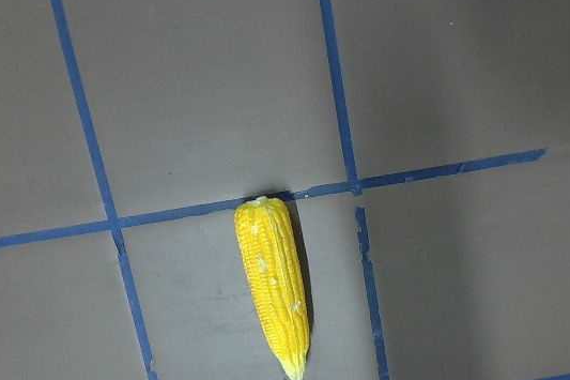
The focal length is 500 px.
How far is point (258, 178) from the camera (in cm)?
47.9
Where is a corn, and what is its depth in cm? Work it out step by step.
Location: (261, 219)
Endpoints: (251, 295), (303, 284)
Size in the image = sqrt((303 - 251)^2 + (295 - 284)^2) = 53 px
True size ≈ 4.9 cm
Distance from the camera = focal length * true size / size in the image = 500 * 4.9 / 53 = 46.2 cm
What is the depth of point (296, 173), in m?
0.478
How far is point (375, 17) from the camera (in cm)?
44.7
